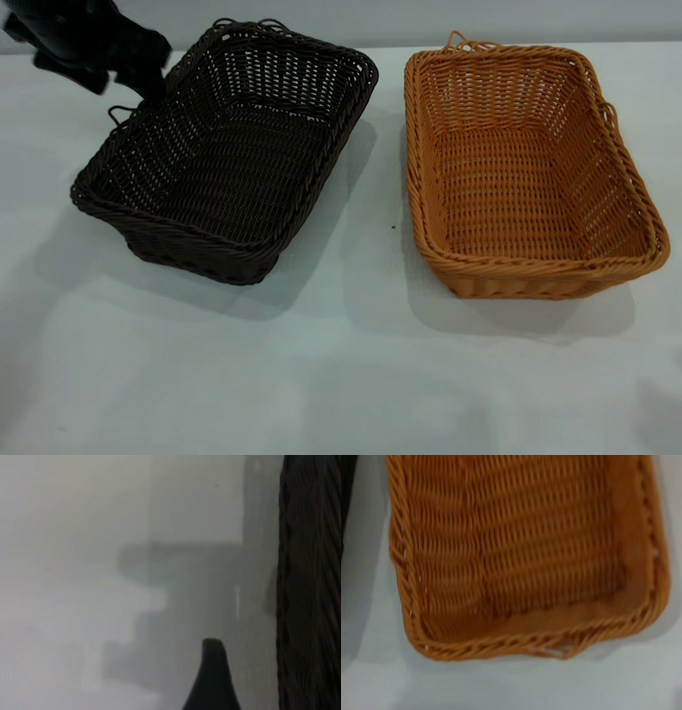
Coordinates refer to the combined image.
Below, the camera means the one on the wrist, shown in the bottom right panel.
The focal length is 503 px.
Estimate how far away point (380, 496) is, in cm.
51.0
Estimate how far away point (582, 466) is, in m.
0.435
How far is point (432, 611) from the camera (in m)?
0.406
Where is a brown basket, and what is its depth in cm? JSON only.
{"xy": [523, 545], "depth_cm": 44.9}
